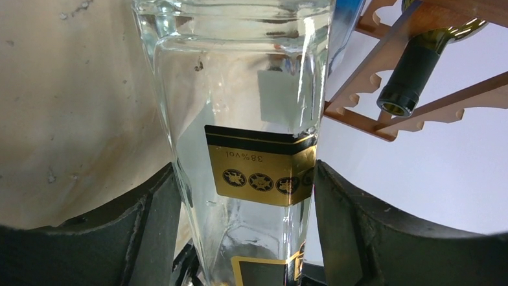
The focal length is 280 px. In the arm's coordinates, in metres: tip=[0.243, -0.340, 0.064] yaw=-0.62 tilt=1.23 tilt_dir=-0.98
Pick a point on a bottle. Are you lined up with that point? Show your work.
Bottle: at (402, 89)
Where the gripper would land, going straight down: (161, 134)
Error right in the picture ≈ 0.116 m
Error up in the picture ≈ -0.055 m, ignoring height (the point only appears above the landing spot because of the viewpoint)
Picture right, in the arm's axes = (cos(yaw), sin(yaw)) = (cos(-0.62), sin(-0.62)) = (0.814, -0.581)
Picture up, in the arm's axes = (-sin(yaw), cos(yaw)) = (0.581, 0.814)
Move = error right × picture right + error up × picture up = 0.116 × (0.814, -0.581) + (-0.055) × (0.581, 0.814) = (0.062, -0.112) m
New position = tip + move = (0.243, -0.340) + (0.062, -0.112) = (0.305, -0.452) m
Length of the move = √(0.062² + (-0.112)²) = 0.128 m
Lined up (within 0.02 m)? 0.128 ≥ 0.02, so no
